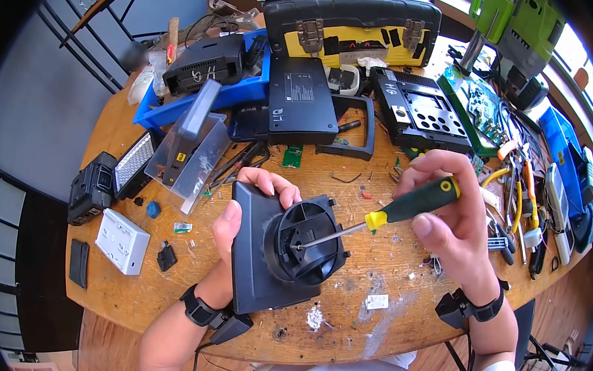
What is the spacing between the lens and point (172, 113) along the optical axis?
36.4cm

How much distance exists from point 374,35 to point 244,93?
0.897 ft

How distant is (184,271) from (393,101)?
446 millimetres

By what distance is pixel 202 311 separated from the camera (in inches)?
8.56

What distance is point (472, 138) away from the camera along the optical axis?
0.31m

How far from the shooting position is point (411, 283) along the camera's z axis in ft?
0.84

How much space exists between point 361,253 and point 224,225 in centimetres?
19.6

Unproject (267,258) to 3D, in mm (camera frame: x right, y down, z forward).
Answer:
(-29, 72, 204)

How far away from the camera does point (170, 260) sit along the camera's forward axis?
31.2 cm

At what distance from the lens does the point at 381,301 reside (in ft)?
0.83

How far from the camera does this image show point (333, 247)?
0.819ft

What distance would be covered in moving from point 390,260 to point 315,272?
0.417ft

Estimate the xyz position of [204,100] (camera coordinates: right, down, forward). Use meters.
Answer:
(-0.116, -0.111, 0.244)

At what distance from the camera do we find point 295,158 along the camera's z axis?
347mm

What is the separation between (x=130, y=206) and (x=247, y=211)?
0.36 metres

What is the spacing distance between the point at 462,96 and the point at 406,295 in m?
0.41

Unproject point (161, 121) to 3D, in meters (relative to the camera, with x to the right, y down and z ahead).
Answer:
(-0.280, -0.142, 0.373)

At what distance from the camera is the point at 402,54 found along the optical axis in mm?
365
